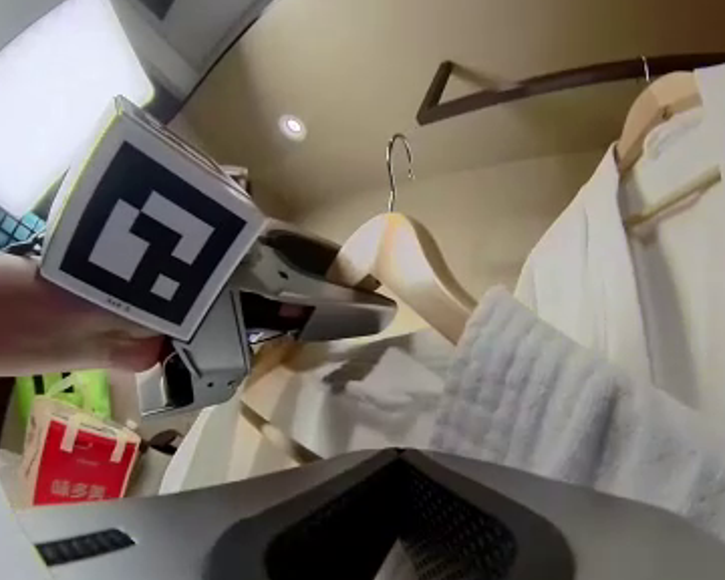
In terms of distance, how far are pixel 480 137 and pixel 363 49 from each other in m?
0.325

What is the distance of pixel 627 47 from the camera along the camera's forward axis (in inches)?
12.17

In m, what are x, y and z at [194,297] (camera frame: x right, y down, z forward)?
(-0.070, 0.003, 0.121)

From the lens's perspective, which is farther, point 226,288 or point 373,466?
point 226,288

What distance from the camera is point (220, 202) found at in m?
0.109

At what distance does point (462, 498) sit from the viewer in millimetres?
73

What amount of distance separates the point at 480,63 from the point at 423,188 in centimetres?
34.9

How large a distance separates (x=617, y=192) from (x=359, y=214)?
2.411 ft

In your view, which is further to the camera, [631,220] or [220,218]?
[631,220]

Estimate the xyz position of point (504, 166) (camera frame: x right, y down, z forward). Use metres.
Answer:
(0.332, -0.299, 0.644)

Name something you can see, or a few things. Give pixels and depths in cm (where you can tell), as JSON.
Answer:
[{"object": "hanger", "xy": [405, 256]}, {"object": "rail", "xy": [570, 79], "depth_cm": 27.6}]

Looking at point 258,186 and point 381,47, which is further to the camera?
point 258,186

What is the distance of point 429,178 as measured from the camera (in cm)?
78.4

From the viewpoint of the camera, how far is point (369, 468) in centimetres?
9.4

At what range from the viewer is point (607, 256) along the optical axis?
0.212 meters

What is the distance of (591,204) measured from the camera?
257 mm

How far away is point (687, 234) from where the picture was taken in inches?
6.11

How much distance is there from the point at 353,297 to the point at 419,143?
0.663m
